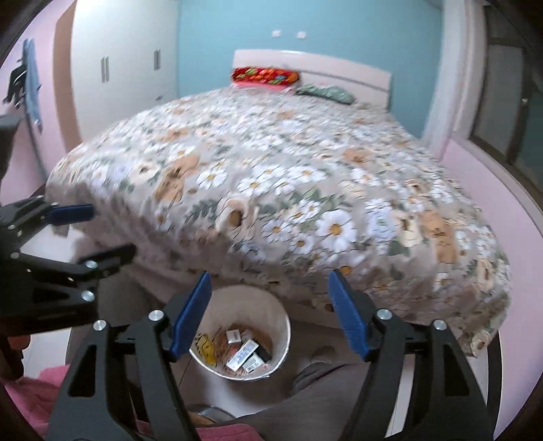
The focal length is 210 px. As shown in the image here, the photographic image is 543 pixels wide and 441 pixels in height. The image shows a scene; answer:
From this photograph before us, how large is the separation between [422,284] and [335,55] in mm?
2339

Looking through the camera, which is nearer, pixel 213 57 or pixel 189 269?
pixel 189 269

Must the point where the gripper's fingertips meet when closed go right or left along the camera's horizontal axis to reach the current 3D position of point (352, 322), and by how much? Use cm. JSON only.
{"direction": "right", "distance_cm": 3.7}

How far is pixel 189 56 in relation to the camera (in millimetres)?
1935

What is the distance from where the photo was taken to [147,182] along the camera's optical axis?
1.339 feet

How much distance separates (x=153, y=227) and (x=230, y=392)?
0.563 metres

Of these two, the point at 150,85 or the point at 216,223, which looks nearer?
the point at 216,223

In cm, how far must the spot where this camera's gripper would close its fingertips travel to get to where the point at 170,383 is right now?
9.1

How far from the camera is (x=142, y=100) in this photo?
1788 mm

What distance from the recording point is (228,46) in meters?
1.789

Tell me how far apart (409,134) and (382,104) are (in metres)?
1.031

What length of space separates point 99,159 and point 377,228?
2.428 feet

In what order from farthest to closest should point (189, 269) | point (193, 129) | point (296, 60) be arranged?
1. point (296, 60)
2. point (193, 129)
3. point (189, 269)

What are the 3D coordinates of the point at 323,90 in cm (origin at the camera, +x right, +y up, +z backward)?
(50.5, 122.0, -161.0)

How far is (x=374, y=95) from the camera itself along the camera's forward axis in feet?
5.615

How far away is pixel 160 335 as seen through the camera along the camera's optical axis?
2.65 inches

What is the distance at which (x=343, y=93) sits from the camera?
5.209 feet

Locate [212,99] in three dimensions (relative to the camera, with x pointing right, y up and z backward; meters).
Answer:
(-0.427, 0.919, -1.332)

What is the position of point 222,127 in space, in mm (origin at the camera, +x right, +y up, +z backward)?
(-171, 344, -688)

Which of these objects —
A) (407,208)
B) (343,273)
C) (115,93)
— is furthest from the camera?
(115,93)

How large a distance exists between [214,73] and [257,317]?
2680 millimetres

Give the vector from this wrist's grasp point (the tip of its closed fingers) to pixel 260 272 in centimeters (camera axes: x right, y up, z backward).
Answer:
(-1.9, -6.4, -27.7)

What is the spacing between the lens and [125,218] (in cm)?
42.6

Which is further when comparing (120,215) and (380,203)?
(120,215)

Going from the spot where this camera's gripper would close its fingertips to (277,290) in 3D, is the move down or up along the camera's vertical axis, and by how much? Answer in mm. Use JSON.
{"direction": "down", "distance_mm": 119}

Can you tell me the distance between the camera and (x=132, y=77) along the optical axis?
1.478 metres

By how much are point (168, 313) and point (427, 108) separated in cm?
266.9
